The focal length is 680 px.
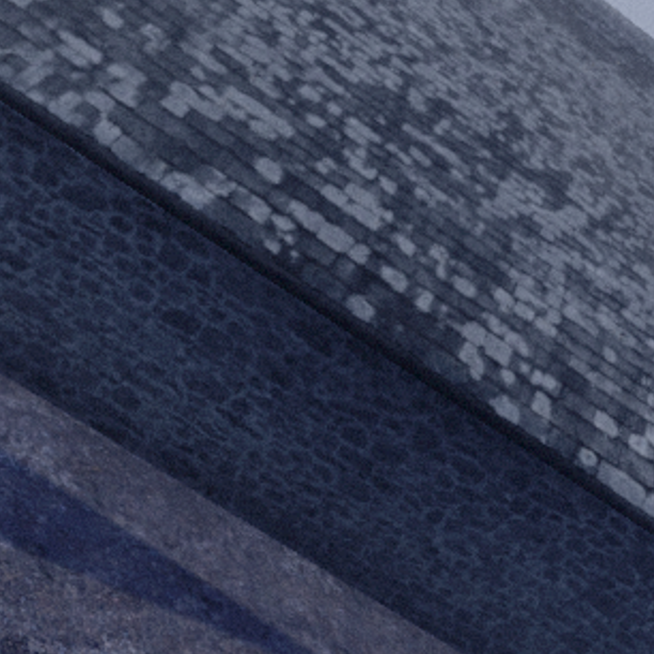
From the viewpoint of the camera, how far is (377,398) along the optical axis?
788 centimetres

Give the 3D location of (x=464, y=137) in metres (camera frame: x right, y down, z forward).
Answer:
(1.95, -2.60, 9.69)

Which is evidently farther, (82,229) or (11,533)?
(82,229)

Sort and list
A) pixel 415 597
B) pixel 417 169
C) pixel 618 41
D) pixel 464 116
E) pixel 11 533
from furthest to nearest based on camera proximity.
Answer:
pixel 618 41, pixel 464 116, pixel 417 169, pixel 415 597, pixel 11 533

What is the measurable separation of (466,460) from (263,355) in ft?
8.81

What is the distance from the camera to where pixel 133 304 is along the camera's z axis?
7.90 m

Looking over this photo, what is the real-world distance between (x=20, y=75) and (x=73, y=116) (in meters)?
0.66

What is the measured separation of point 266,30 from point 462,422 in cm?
563

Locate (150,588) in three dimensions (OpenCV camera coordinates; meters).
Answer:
(-1.65, 2.49, 6.37)

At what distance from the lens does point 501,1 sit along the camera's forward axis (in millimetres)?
11888

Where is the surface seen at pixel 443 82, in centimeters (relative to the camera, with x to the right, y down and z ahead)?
(171, -350, 1015)

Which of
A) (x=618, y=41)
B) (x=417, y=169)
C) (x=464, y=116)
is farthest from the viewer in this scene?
(x=618, y=41)

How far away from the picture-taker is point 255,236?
758 cm

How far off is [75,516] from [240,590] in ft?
6.02

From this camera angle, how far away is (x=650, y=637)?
322 inches

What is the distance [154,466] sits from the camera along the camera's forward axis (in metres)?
8.27

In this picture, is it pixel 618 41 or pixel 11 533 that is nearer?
pixel 11 533

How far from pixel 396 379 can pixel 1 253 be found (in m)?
4.63

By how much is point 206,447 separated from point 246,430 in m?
0.55

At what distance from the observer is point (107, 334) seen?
7997 mm

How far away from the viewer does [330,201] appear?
8.19 m

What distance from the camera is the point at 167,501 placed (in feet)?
25.5
